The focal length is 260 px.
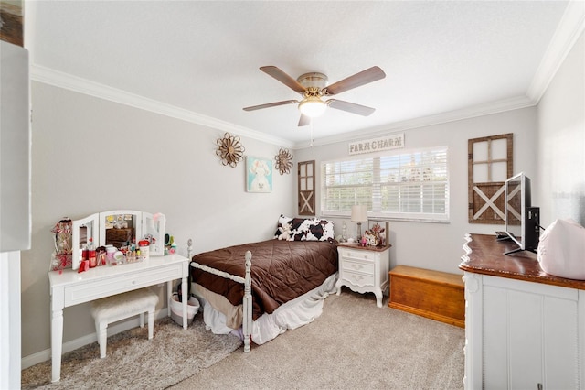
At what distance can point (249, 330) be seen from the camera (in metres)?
2.29

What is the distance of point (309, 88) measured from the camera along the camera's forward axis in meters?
2.08

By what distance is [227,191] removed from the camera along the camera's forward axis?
3.63 meters

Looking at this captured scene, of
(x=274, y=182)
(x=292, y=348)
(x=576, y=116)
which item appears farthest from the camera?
(x=274, y=182)

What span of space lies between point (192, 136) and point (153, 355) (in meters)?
2.35

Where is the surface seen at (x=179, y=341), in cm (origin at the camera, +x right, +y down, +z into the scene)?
(-106, 138, 240)

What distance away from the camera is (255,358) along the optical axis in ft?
7.18

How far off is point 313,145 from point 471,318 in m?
3.57

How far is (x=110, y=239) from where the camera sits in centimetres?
251

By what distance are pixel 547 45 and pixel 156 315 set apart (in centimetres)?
422

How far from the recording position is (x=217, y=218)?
138 inches

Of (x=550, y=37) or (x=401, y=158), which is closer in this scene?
(x=550, y=37)

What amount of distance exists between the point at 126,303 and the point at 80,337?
60 cm

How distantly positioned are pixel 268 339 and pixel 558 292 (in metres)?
2.13

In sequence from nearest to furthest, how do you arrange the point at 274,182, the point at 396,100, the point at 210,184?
1. the point at 396,100
2. the point at 210,184
3. the point at 274,182

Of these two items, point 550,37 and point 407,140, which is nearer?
point 550,37

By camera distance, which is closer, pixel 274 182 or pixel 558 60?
pixel 558 60

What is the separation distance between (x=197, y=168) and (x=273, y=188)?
143 centimetres

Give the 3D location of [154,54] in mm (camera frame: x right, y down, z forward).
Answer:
(-1061, -1075, 1955)

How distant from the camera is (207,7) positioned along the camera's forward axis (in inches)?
59.3

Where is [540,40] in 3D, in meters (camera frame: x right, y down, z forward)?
(1.73, -1.08, 1.78)

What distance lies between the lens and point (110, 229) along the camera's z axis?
98.7 inches

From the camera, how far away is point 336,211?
14.2 ft
